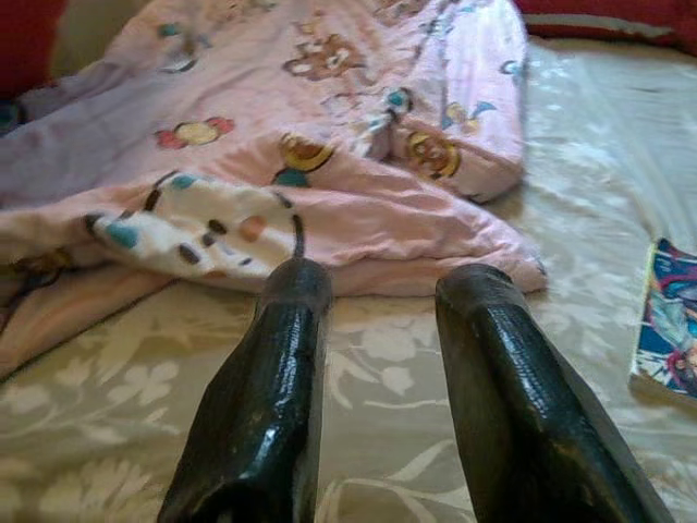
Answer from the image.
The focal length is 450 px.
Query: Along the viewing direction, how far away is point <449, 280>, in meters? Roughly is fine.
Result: About 0.09 m.
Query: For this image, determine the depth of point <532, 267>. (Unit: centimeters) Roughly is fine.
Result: Around 48 cm.
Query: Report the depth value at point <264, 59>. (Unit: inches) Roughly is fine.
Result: Estimated at 35 in.
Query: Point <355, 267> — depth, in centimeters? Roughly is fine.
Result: Its depth is about 46 cm.
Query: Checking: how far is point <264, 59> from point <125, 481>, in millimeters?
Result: Best guess: 795 mm.
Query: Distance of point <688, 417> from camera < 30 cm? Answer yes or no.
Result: No.
